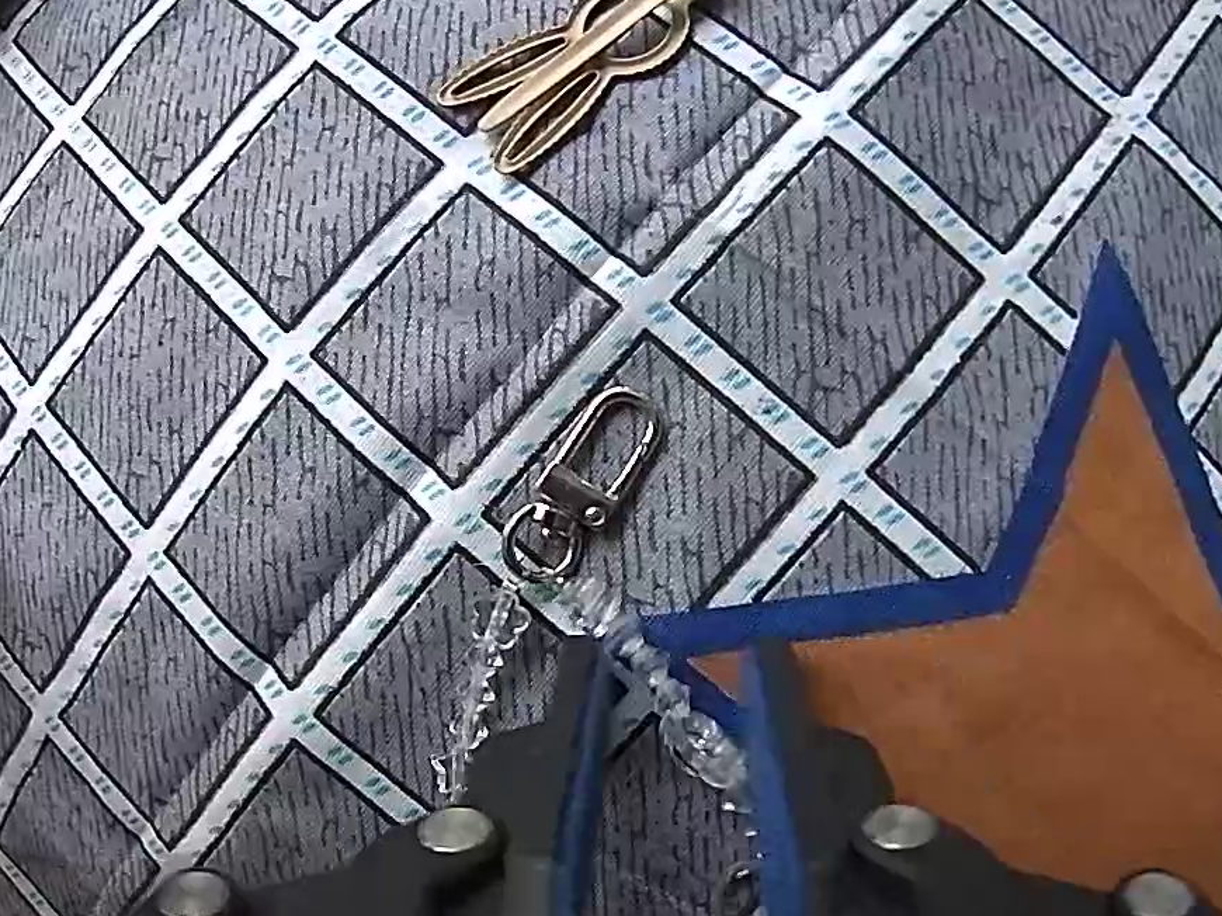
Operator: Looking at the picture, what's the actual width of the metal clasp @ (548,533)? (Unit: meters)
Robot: roughly 0.013 meters
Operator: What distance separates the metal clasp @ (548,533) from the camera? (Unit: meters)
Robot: roughly 0.128 meters
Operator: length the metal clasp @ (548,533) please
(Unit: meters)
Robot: roughly 0.033 meters
